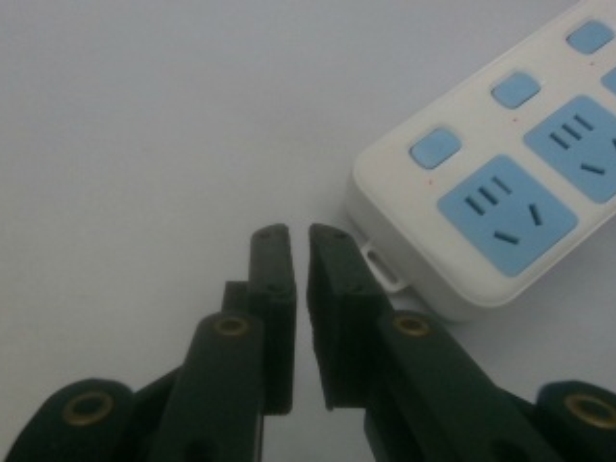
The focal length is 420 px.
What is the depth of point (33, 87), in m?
0.212
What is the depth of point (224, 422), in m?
0.051
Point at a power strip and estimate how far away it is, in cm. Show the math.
Pixel: (516, 183)
Edge pixels: (477, 71), (588, 233)
Span in pixels = √((588 - 477)² + (233 - 71)²) = 196 px
True span ≈ 7.2 cm
Depth = focal length · true span / span in pixels = 420 · 7.2 / 196 = 15.4 cm
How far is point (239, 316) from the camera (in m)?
0.072
